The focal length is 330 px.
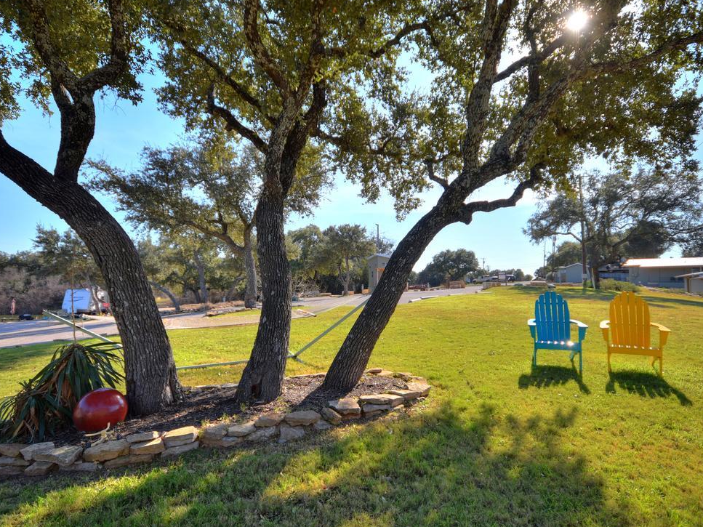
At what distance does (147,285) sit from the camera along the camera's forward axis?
11.9 feet

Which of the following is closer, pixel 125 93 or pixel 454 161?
pixel 125 93

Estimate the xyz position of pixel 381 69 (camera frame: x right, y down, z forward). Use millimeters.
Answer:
(537, -3504, 5980)

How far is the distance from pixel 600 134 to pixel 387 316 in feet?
16.3

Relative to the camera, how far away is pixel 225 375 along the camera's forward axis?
5.14m

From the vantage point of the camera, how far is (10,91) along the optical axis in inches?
177

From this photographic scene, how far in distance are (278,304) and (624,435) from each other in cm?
370

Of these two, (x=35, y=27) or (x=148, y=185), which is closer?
(x=35, y=27)

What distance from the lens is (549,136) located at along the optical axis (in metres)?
5.66

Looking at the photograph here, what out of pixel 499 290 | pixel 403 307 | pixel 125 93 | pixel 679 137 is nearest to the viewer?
pixel 125 93

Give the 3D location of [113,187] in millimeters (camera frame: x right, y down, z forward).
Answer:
(-10703, -3387, 14726)

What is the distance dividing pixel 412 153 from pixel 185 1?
4078 mm

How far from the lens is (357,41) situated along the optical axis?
460 cm

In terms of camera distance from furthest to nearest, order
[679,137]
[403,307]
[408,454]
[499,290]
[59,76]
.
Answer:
[499,290], [403,307], [679,137], [59,76], [408,454]

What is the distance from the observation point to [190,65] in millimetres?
4982

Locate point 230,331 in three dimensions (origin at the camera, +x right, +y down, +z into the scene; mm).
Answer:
(-3683, 2081, 9869)

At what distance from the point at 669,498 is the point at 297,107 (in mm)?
4813

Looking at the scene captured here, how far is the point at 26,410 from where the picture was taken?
3006 millimetres

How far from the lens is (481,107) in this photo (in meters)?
4.03

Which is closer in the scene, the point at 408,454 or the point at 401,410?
the point at 408,454

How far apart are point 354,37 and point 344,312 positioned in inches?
421

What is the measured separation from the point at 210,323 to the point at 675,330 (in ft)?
46.3

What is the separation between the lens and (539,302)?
5.54 m
